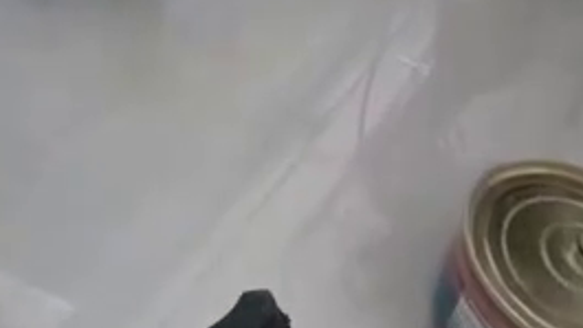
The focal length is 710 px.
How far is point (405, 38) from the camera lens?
375 mm

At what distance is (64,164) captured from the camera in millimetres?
268

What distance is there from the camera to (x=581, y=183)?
0.247 metres

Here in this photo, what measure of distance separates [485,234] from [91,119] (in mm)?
157

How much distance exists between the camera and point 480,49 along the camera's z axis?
0.384 meters

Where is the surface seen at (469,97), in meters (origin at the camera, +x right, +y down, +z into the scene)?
(0.089, -0.033, 0.349)

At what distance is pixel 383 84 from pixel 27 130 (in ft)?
0.514

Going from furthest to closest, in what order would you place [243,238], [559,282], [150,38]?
[150,38] > [243,238] > [559,282]

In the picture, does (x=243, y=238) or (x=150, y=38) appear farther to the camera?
(x=150, y=38)

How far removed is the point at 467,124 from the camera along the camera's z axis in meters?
0.334

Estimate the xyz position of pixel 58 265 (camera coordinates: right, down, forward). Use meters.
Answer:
(-0.073, 0.033, 0.237)

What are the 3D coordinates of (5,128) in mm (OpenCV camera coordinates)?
(-102, -12, 275)

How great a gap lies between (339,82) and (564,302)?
162mm

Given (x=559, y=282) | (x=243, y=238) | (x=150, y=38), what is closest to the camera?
(x=559, y=282)

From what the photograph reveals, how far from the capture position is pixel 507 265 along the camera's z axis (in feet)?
0.699

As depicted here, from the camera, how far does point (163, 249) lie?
249 mm

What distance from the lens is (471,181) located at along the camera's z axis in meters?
0.305

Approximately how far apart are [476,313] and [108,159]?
0.476ft

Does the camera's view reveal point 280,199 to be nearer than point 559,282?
No

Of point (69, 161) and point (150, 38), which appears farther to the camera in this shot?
point (150, 38)

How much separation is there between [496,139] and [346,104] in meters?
0.073

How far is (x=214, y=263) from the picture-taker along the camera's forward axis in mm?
249

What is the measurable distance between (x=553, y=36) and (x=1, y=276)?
0.324 metres
